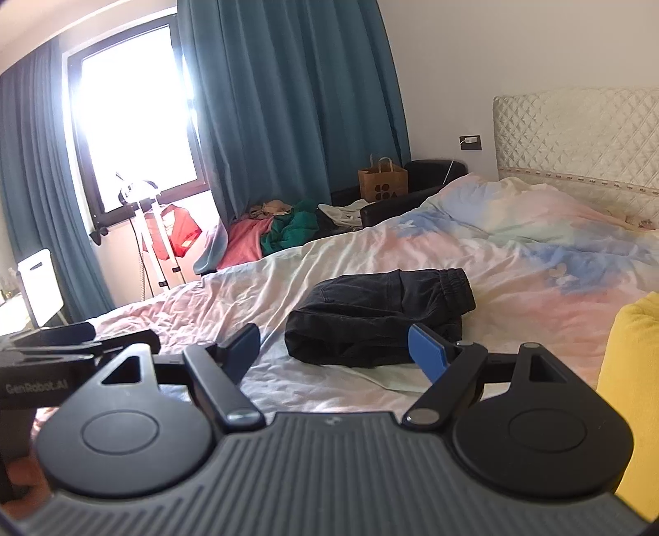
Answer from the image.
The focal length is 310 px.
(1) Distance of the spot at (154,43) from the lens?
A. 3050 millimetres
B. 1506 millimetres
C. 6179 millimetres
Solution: B
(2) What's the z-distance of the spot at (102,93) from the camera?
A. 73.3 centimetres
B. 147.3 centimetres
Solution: B
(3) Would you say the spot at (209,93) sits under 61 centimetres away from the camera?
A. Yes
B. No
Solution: B
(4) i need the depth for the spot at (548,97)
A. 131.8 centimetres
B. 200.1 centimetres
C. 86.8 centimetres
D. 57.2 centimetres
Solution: C
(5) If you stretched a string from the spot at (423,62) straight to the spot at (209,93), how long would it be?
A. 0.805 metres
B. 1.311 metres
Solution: B
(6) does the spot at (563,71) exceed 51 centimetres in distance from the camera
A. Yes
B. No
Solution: A
